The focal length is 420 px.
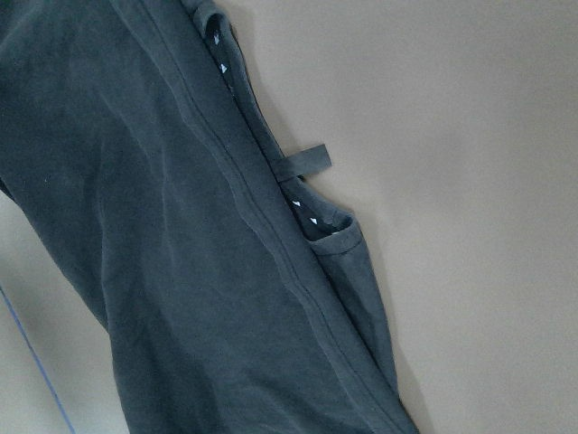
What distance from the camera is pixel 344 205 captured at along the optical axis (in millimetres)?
297

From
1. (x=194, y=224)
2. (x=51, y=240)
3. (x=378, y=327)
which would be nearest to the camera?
(x=378, y=327)

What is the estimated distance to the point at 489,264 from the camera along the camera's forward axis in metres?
0.265

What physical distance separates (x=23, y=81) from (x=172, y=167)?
0.189 metres

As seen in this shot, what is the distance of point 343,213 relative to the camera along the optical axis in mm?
294

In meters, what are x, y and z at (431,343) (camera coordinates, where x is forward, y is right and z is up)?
(0.296, 0.100, -0.090)

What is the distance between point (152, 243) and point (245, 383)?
151 millimetres

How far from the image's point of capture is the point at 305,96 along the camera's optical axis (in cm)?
28.9

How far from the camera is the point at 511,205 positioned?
0.250 m

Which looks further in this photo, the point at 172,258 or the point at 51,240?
the point at 51,240

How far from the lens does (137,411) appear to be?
40.6 cm

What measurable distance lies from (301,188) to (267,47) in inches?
3.99

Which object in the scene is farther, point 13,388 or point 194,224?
point 13,388

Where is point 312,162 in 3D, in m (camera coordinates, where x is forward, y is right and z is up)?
(0.294, 0.016, 0.038)

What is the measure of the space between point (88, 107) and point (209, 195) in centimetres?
14.6

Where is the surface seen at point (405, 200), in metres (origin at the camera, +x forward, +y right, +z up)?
(0.277, 0.077, 0.010)

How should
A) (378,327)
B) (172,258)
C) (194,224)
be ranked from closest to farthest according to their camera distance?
(378,327)
(194,224)
(172,258)

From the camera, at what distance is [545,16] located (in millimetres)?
218

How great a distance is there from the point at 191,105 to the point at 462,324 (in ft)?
0.794

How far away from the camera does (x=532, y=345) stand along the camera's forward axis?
0.873ft

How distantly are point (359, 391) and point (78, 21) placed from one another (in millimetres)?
372

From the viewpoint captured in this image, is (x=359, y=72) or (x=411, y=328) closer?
(x=359, y=72)

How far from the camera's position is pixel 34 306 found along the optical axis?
54.0 centimetres
